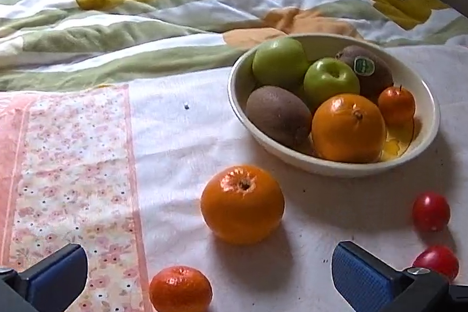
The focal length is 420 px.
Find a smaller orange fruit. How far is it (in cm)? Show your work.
Pixel: (180, 290)
Edge pixels: (149, 293), (212, 293)
Size in pixels = 212 - 149 = 63 px
Physical size ≈ 3.9 cm
Distance from the camera = focal length * physical size / size in pixels = 420 * 3.9 / 63 = 26.0 cm
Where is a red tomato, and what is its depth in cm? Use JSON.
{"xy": [431, 208], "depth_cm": 28.9}
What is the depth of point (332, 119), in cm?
31.7
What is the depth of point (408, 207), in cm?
31.9
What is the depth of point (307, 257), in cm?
29.3
